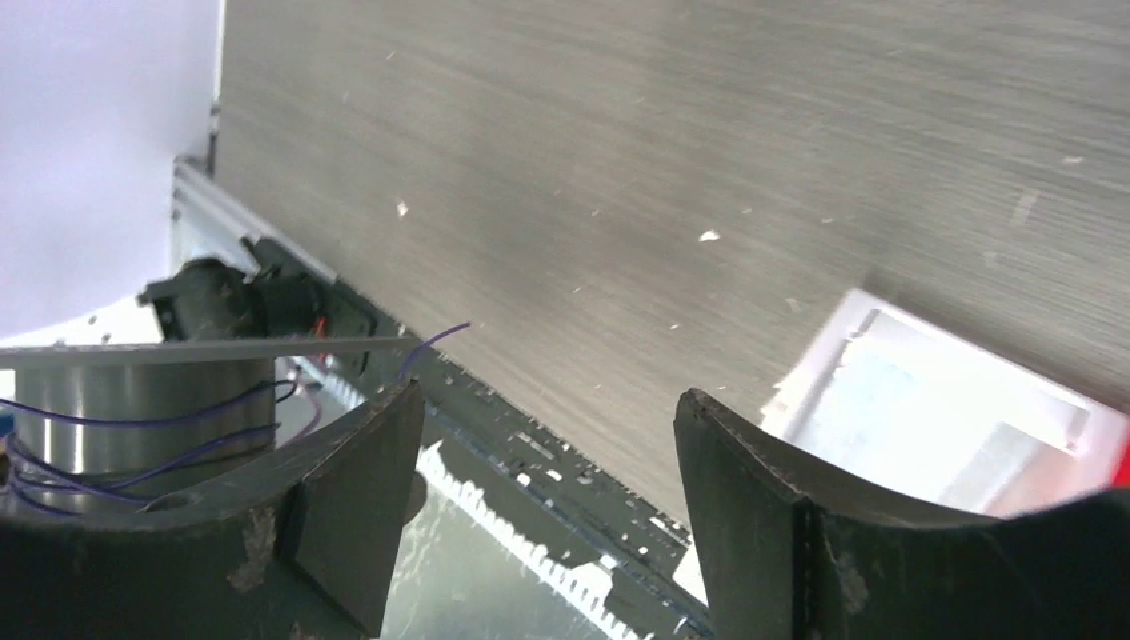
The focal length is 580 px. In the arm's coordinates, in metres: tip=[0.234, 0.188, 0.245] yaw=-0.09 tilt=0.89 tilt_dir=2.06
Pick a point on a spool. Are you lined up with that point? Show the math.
Spool: at (133, 387)
Going straight down, the gripper lands at: (773, 303)
Gap right in the image: about -0.138 m
Gap up in the image: about -0.008 m
Image right, in the arm's axes = (cos(yaw), sin(yaw)) = (cos(-0.09), sin(-0.09)) = (0.996, -0.090)
Image up, in the arm's axes = (-sin(yaw), cos(yaw)) = (0.090, 0.996)
Move = gap right * image right + gap up * image up = -0.138 * (0.996, -0.090) + (-0.008) * (0.090, 0.996) = (-0.138, 0.004) m
Goal = tip + move = (0.234, 0.188) + (-0.138, 0.004) = (0.096, 0.192) m
Distance to move = sqrt((-0.138)^2 + 0.004^2) = 0.138 m
Lined up (within 0.02 m)? 0.138 >= 0.02, so no
